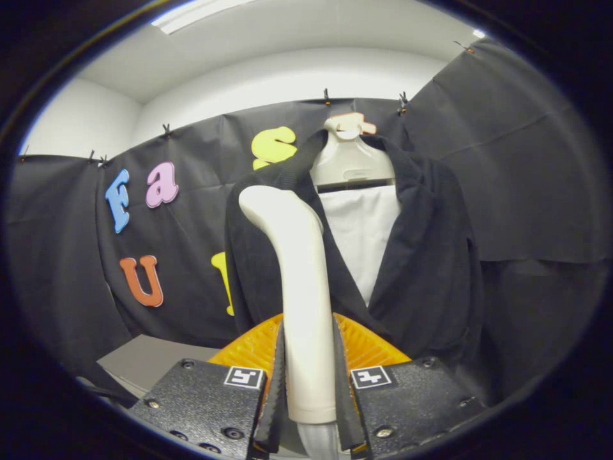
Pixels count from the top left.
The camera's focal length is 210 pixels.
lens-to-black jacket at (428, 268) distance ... 0.274 meters
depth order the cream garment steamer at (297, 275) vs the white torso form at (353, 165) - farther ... the white torso form
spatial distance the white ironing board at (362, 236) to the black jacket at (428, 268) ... 0.124 meters
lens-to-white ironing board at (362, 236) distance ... 0.293 meters
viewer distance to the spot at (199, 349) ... 0.475 meters
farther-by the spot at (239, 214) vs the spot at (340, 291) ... 0.067 meters
